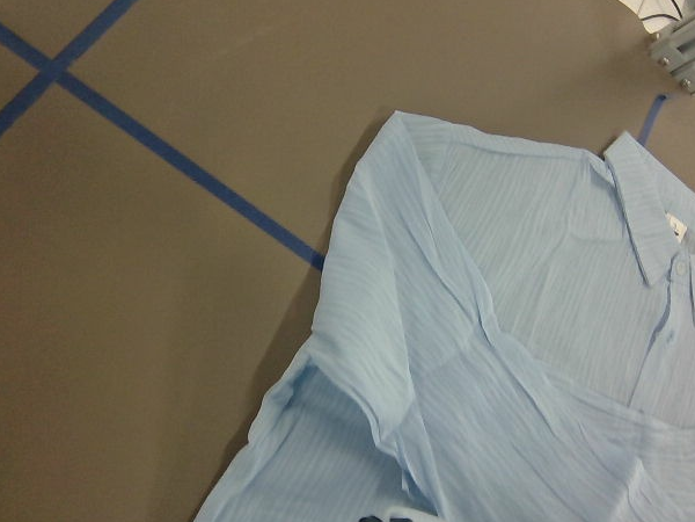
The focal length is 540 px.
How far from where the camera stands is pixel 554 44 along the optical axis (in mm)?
479

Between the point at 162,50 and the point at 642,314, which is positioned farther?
the point at 642,314

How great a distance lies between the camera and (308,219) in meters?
0.35

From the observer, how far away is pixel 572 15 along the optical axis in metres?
0.50

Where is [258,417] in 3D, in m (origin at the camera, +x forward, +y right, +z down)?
(0.304, -0.050, 0.088)

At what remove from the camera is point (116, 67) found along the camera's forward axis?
322 mm

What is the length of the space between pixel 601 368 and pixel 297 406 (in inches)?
9.67

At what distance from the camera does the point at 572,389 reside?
1.300ft

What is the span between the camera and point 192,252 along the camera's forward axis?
1.030ft

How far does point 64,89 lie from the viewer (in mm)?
307

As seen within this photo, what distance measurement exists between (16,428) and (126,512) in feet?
0.22

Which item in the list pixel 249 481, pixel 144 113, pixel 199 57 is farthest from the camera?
pixel 199 57

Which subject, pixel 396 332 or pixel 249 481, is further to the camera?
pixel 396 332

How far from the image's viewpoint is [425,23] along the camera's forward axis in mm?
426

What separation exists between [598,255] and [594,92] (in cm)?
15.6

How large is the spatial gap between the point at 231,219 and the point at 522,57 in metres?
0.30

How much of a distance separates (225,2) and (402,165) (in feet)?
0.53

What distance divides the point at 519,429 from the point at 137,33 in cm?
35.6

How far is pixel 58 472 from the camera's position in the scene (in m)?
0.26

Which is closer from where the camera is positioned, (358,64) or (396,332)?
(396,332)

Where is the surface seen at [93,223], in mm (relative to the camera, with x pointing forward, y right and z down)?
(296, -140, -21)

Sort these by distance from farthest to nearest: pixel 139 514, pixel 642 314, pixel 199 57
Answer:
pixel 642 314 → pixel 199 57 → pixel 139 514

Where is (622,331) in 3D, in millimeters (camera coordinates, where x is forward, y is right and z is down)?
(432, 221, 56)
